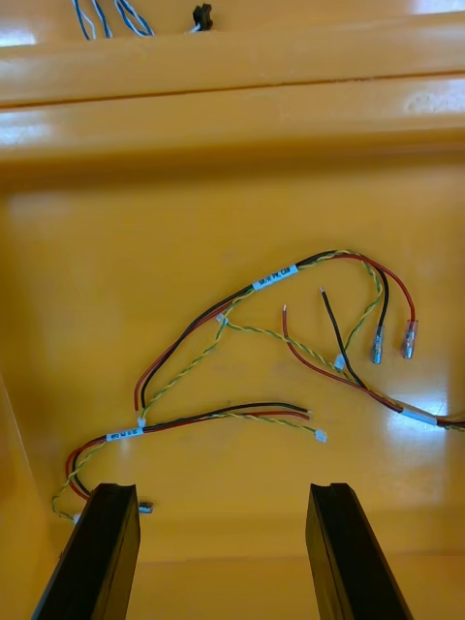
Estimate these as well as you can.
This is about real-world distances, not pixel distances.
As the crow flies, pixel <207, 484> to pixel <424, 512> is 5.9 inches.
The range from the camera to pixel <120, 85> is 4.5 inches.
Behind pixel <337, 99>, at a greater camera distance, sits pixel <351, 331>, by 3.7 inches.
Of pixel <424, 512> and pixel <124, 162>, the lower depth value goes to pixel <124, 162>.
